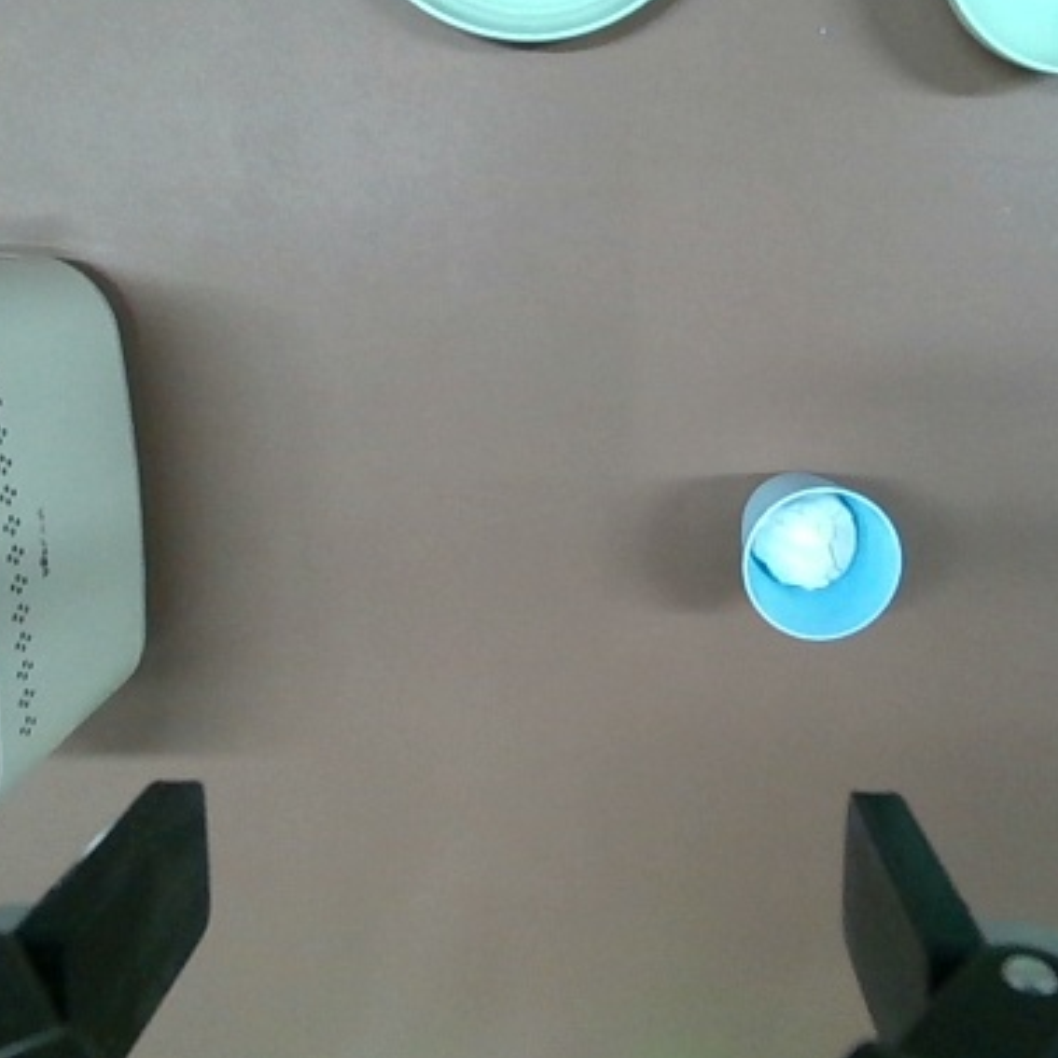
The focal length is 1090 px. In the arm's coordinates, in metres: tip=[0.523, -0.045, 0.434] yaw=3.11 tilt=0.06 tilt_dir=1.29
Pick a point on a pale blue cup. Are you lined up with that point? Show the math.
Pale blue cup: at (832, 611)
Where the gripper would land: (590, 434)
Gap right in the picture ≈ 0.122 m
Gap up in the picture ≈ -0.083 m
Picture right, in the arm's axes = (cos(yaw), sin(yaw)) = (cos(3.11), sin(3.11)) = (-1.000, 0.032)
Picture up, in the arm's axes = (-sin(yaw), cos(yaw)) = (-0.032, -1.000)
Move = gap right × picture right + gap up × picture up = 0.122 × (-1.000, 0.032) + (-0.083) × (-0.032, -1.000) = (-0.119, 0.087) m
New position = tip + move = (0.523, -0.045) + (-0.119, 0.087) = (0.404, 0.042) m
Length of the move = √((-0.119)² + 0.087²) = 0.147 m
Lined up (within 0.02 m)? 0.147 ≥ 0.02, so no
